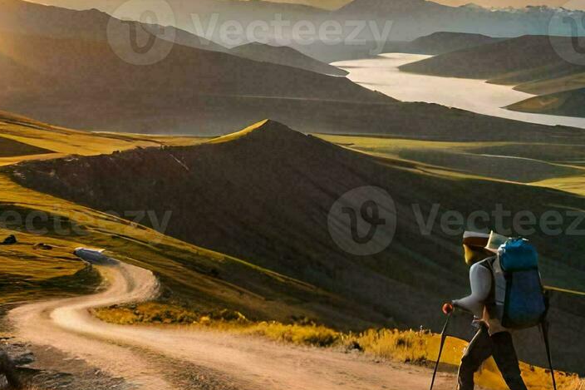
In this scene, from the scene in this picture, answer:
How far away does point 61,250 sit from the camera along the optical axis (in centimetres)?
4979

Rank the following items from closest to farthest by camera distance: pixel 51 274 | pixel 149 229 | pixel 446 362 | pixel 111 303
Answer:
1. pixel 446 362
2. pixel 111 303
3. pixel 51 274
4. pixel 149 229

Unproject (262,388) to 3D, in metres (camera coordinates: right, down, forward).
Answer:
(-0.67, 4.21, 14.91)

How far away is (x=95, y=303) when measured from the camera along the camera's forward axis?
1388 inches

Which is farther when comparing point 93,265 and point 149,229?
point 149,229

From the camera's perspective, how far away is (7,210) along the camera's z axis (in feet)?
191

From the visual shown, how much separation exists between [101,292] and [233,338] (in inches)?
688

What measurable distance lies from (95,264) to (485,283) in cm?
3938

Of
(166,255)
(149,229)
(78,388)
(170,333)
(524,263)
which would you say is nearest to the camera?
(524,263)

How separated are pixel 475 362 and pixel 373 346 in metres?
10.2

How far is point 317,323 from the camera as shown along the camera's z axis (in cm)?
4876

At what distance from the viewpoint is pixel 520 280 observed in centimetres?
1147

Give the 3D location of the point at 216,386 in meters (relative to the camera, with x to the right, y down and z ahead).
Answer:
(-1.69, 4.26, 15.15)

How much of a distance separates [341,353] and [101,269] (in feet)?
92.0

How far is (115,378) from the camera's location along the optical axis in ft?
52.9

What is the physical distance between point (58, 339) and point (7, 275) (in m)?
19.8

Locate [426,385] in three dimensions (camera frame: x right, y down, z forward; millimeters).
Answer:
(3239, 4692, 17374)

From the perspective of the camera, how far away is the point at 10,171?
249 ft

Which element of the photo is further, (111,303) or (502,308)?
(111,303)

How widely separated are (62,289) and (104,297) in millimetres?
3316

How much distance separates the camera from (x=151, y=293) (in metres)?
40.6

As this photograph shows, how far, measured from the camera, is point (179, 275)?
50.6 m

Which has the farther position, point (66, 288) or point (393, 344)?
point (66, 288)
